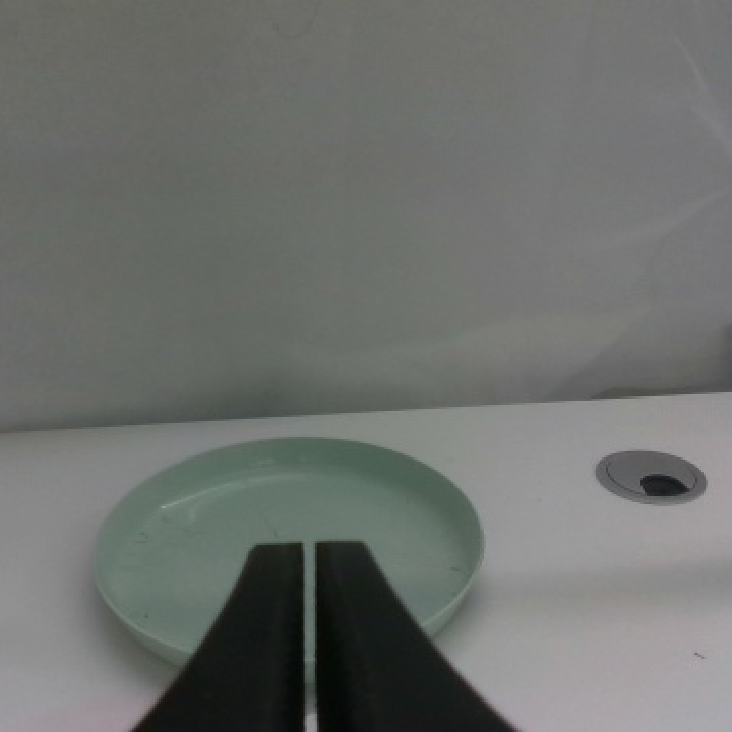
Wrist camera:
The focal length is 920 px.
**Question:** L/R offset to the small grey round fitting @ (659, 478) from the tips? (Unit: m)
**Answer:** 0.203 m to the right, more or less.

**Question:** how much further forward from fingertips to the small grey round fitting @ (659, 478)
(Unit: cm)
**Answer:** Looks like 35.7 cm.

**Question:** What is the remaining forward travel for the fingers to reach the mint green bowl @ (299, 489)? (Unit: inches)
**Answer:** Close to 13.8 in.

